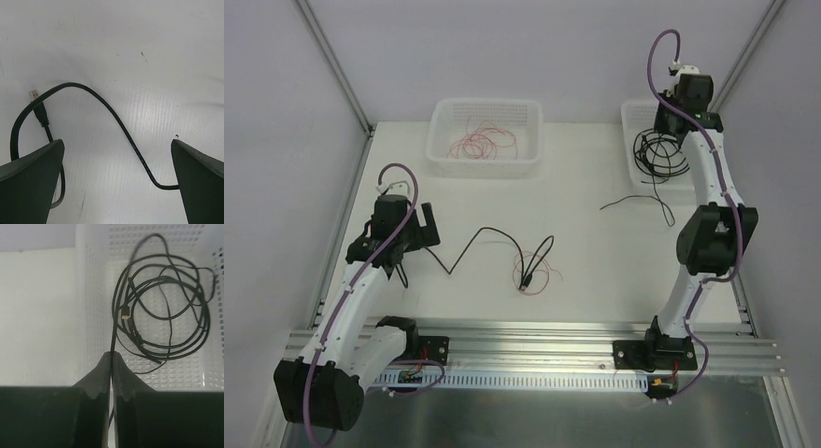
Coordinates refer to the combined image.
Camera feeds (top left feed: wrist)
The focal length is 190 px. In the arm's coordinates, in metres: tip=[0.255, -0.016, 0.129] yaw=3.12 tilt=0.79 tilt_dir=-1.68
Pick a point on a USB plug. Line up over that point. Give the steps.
USB plug: at (34, 93)
Where the gripper would land: (110, 125)
Gap right in the image: about -0.099 m
Gap up in the image: about 0.044 m
Image right, in the arm's axes = (cos(yaw), sin(yaw)) = (cos(3.12), sin(3.12)) = (-1.000, 0.022)
Image up, in the arm's axes = (-sin(yaw), cos(yaw)) = (-0.022, -1.000)
Move = gap right * image right + gap up * image up = -0.099 * (-1.000, 0.022) + 0.044 * (-0.022, -1.000) = (0.098, -0.046) m
New position = tip + move = (0.255, -0.016) + (0.098, -0.046) = (0.353, -0.062) m
Length of the move = sqrt(0.098^2 + (-0.046)^2) = 0.108 m
Already lined up (within 0.02 m)? 0.108 >= 0.02, so no
